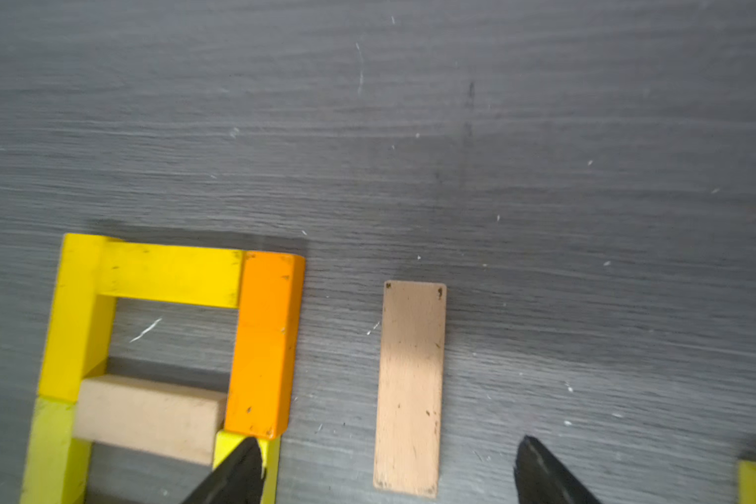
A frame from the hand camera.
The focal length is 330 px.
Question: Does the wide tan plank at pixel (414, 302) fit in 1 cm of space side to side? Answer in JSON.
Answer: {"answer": false}

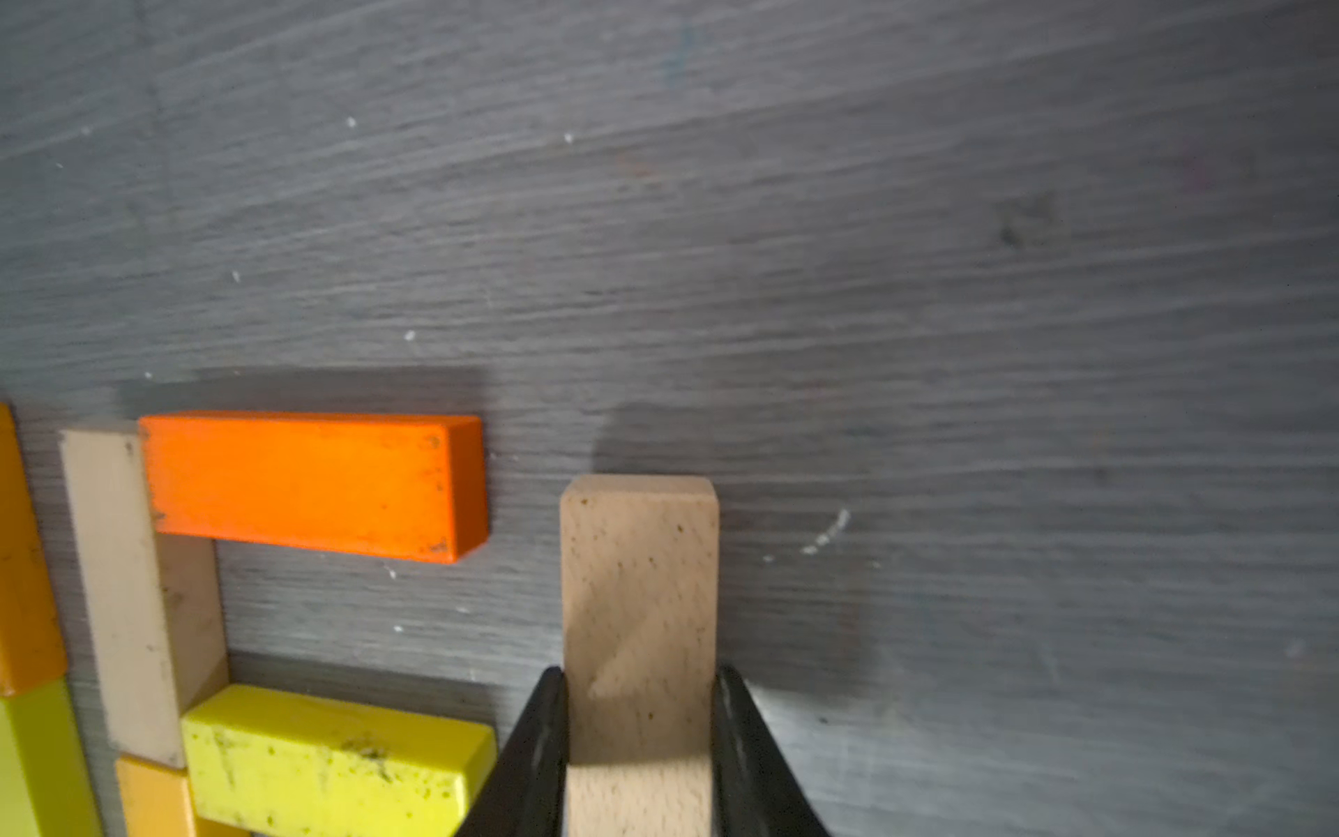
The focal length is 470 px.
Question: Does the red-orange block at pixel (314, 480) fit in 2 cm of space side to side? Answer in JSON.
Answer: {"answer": false}

